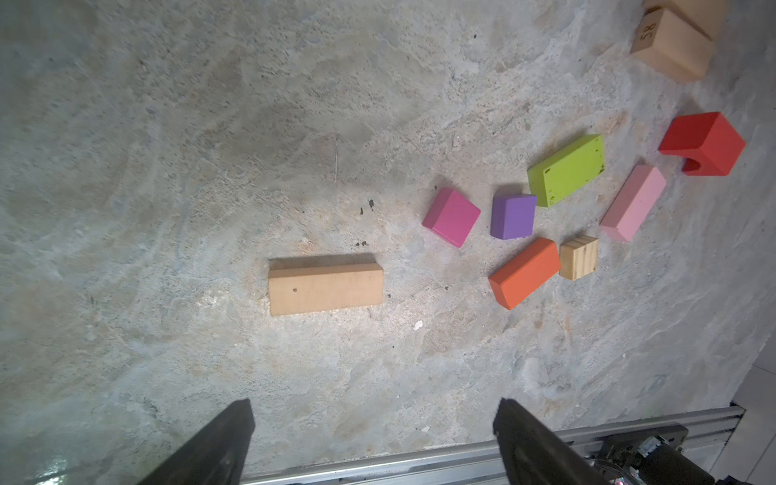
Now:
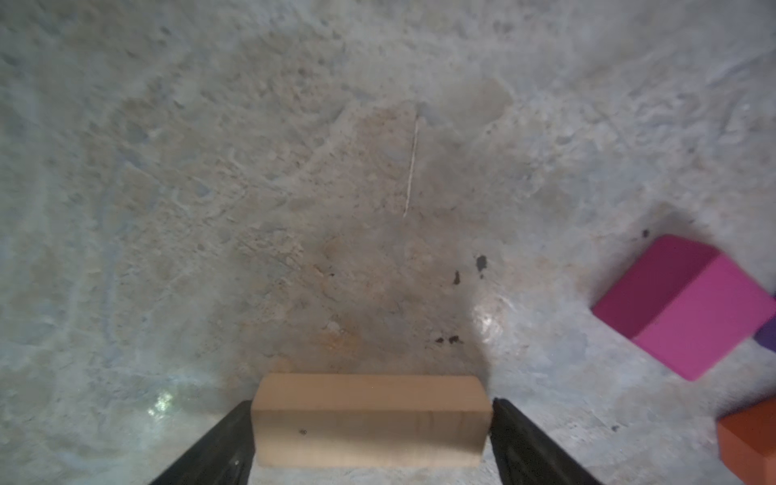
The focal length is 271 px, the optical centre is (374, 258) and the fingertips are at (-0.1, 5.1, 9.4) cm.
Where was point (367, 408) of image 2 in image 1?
[325, 274]
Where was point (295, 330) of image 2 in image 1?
[285, 244]
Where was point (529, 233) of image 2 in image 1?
[389, 188]
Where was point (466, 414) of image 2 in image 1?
[372, 274]
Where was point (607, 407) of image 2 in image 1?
[440, 276]
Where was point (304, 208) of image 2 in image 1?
[289, 179]
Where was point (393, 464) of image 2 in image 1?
[341, 305]
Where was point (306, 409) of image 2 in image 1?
[297, 277]
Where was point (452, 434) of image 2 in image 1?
[366, 285]
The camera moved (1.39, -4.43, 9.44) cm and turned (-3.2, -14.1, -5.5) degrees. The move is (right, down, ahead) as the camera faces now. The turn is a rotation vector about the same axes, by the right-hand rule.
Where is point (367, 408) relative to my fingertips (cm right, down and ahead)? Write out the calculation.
Same point in image 1: (325, 274)
Lens distortion: small
Without the rotation = (325, 274) rotated by (3.2, 14.1, 5.5) degrees = (392, 257)
Shift in y = 257 - 408 = -151 px
Pixels from centre = 257 - 258 = -1 px
Depth = (focal length * move down - pixels from centre * move ahead) / shift = (271 * (-4.43) - (-1) * 9.44) / (-151) = (-1200.53 - (-9.44)) / (-151) = -1191.09 / (-151) = 7.9 cm
Right of the camera ~ -0.2 cm
Down from the camera ~ 4.1 cm
Offset = (right, down, depth) - fingertips = (-0.2, 4.1, 7.9) - (-0.1, 5.1, 9.4) = (-0.1, -1.0, -1.5) cm
Between the fingers? maybe
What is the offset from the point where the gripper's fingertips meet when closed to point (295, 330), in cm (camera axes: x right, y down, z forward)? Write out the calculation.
Same point in image 1: (285, 244)
Lens distortion: small
Without the rotation = (285, 244) rotated by (3.2, 14.1, 5.5) degrees = (357, 225)
Shift in y = 225 - 330 = -105 px
Pixels from centre = 225 - 258 = -33 px
Depth = (focal length * move down - pixels from centre * move ahead) / shift = (271 * (-4.43) - (-33) * 9.44) / (-105) = (-1200.53 - (-311.52)) / (-105) = -889.01 / (-105) = 8.5 cm
Right of the camera ~ -2.5 cm
Down from the camera ~ 2.1 cm
Offset = (right, down, depth) - fingertips = (-2.5, 2.1, 8.5) - (-0.1, 5.1, 9.4) = (-2.4, -3.0, -0.9) cm
Between the fingers? no
